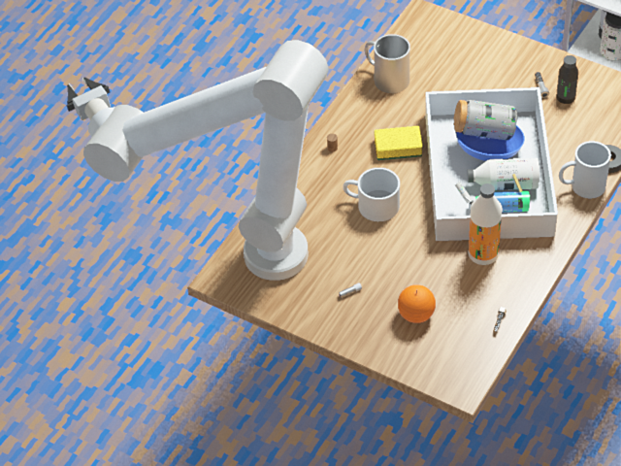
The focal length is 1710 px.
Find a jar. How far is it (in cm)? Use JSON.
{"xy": [485, 119], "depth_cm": 381.8}
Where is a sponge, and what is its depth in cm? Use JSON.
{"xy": [398, 143], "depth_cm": 388.8}
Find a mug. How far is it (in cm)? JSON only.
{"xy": [376, 193], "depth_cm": 383.4}
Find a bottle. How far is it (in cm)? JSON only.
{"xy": [485, 227], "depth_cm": 360.2}
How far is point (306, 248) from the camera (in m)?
3.70
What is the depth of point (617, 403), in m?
4.41
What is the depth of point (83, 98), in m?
3.52
